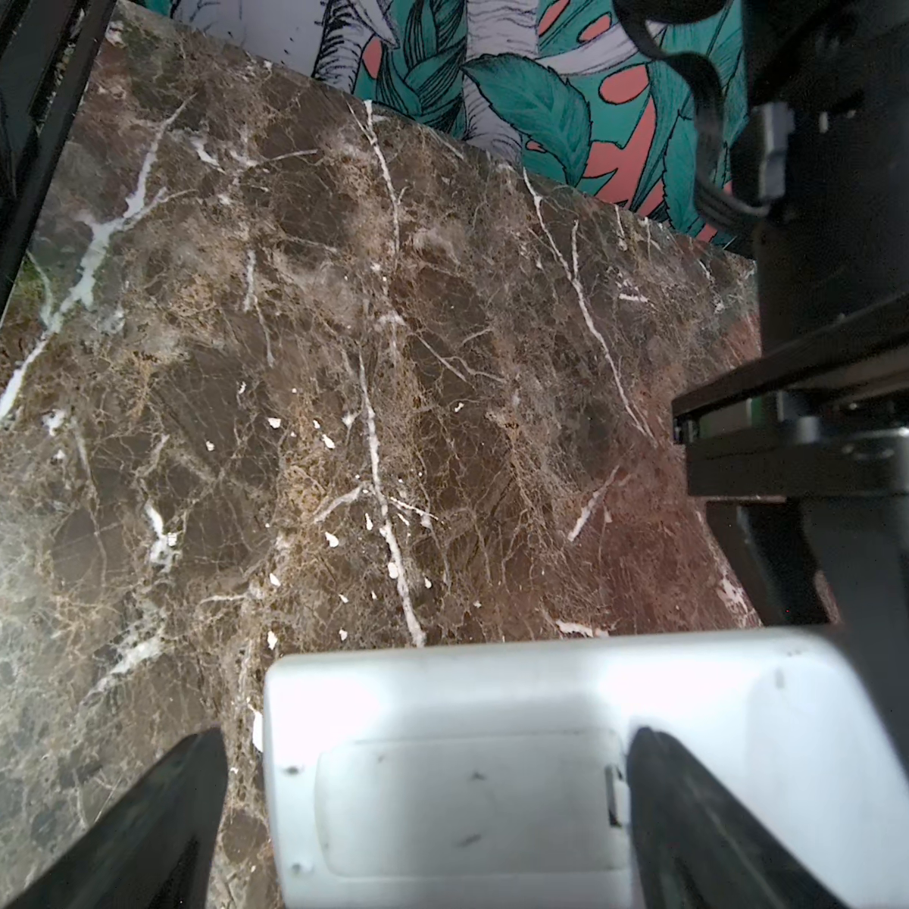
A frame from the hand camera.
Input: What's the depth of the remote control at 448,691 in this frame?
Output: 10.4 cm
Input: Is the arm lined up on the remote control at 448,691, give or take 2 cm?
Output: yep
